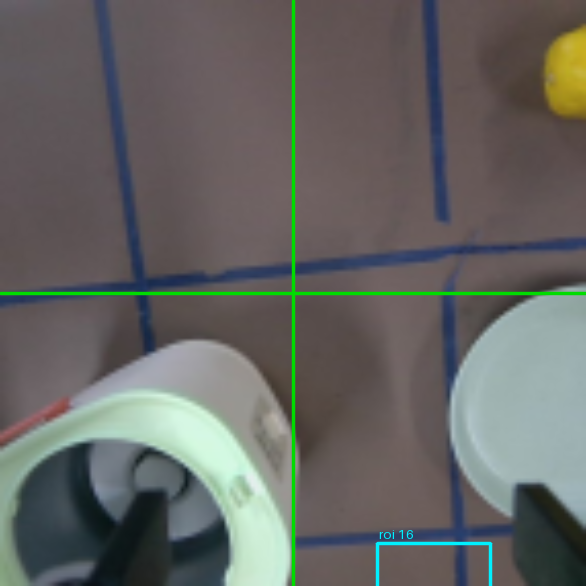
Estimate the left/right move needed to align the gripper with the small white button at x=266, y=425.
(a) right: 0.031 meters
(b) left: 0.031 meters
(b) left: 0.031 meters
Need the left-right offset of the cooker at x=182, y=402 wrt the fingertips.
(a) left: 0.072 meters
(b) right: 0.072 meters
(a) left: 0.072 meters
